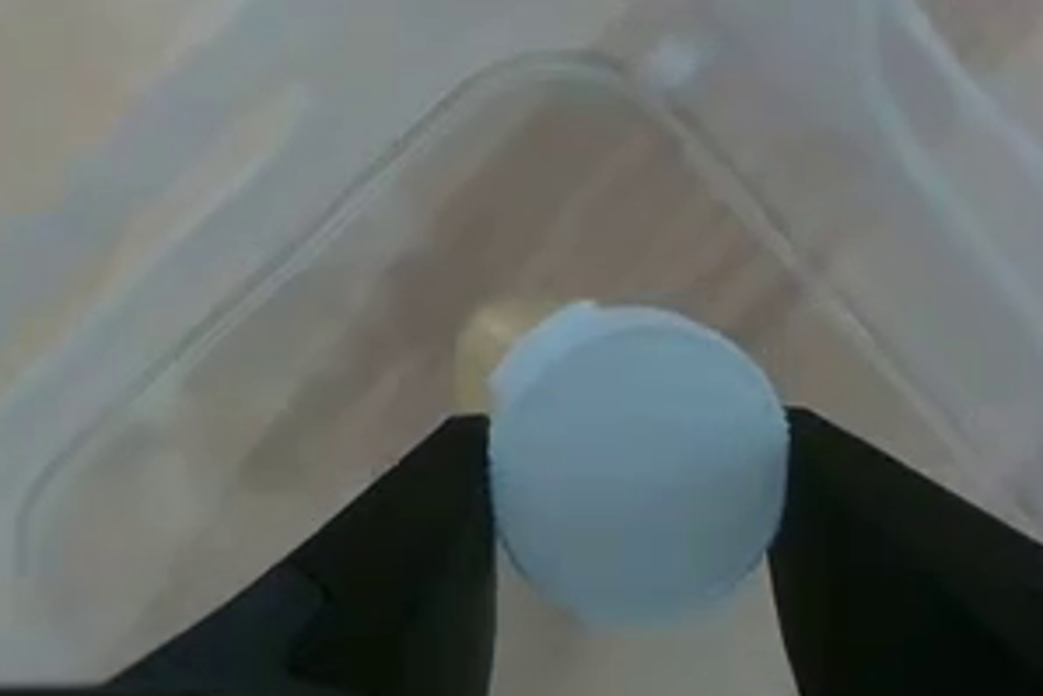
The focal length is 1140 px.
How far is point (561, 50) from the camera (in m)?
0.162
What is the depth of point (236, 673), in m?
0.060
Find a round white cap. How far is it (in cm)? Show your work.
Pixel: (638, 459)
Edge pixels: (619, 304), (633, 626)
Span in pixels = sqrt((633 - 619)^2 + (626 - 304)^2) = 322 px
Real span ≈ 2.7 cm
Depth = focal length * real span / span in pixels = 1140 * 2.7 / 322 = 9.6 cm
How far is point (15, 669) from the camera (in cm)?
16.9
